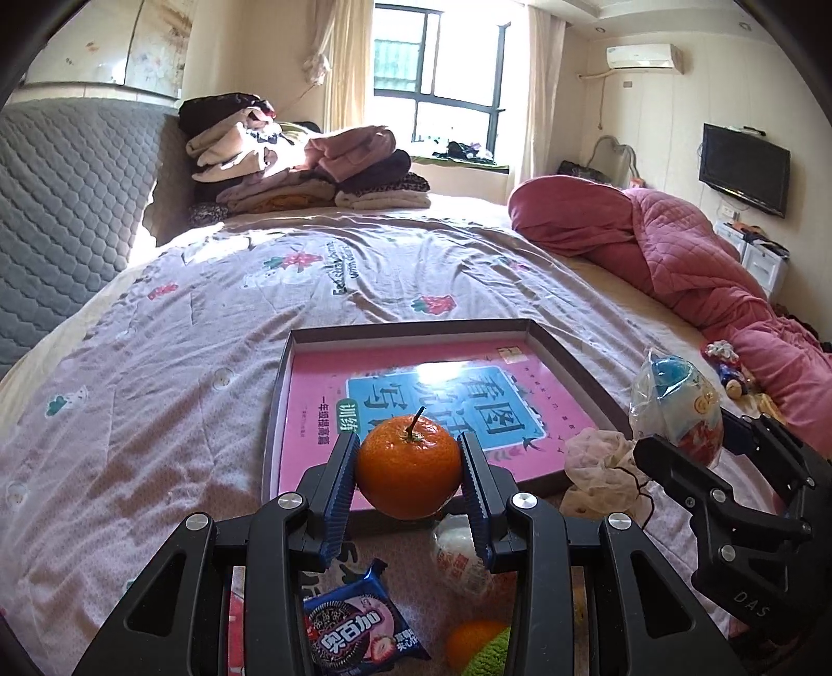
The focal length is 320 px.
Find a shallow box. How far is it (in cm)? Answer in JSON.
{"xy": [569, 362], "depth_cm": 33.3}
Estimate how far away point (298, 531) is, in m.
0.071
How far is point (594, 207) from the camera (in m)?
0.736
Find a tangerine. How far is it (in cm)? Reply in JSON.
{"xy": [408, 468], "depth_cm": 9.8}
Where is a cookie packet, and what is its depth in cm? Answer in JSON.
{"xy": [354, 627], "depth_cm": 11.8}
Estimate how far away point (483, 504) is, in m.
0.079
